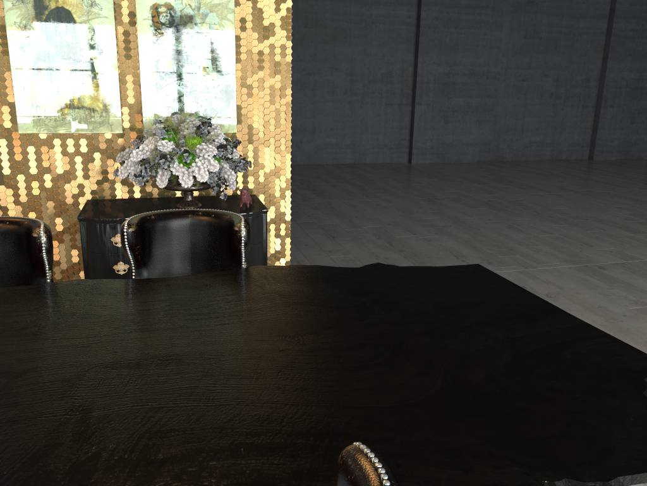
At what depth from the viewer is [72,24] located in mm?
3963

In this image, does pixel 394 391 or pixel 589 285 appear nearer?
pixel 394 391

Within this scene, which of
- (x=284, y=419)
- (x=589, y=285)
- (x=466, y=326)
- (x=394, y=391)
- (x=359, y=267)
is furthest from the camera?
(x=589, y=285)

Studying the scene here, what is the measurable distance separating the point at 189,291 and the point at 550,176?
10283 millimetres

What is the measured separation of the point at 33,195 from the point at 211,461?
378cm

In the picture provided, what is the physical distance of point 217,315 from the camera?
1732 millimetres

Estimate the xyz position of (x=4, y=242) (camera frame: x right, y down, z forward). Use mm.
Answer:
(-1216, 18, 2137)

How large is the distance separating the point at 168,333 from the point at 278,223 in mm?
3221

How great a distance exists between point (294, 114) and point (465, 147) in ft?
12.9

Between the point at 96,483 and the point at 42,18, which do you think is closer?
the point at 96,483

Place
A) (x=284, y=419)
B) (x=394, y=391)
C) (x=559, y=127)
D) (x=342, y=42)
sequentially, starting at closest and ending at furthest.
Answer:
(x=284, y=419), (x=394, y=391), (x=342, y=42), (x=559, y=127)

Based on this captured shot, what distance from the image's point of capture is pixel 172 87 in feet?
13.9

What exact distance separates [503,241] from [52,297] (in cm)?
519

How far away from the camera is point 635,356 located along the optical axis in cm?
152

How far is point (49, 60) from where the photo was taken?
398 cm

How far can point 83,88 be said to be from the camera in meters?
4.09

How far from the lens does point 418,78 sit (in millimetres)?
11750

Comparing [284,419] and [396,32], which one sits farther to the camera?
[396,32]

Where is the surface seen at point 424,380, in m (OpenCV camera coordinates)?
(0.25, 0.35, 1.38)

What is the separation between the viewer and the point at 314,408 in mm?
1245

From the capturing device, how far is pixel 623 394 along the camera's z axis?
4.37ft

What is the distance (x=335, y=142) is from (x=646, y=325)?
333 inches

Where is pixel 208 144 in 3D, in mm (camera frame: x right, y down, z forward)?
(-784, -629, 3809)
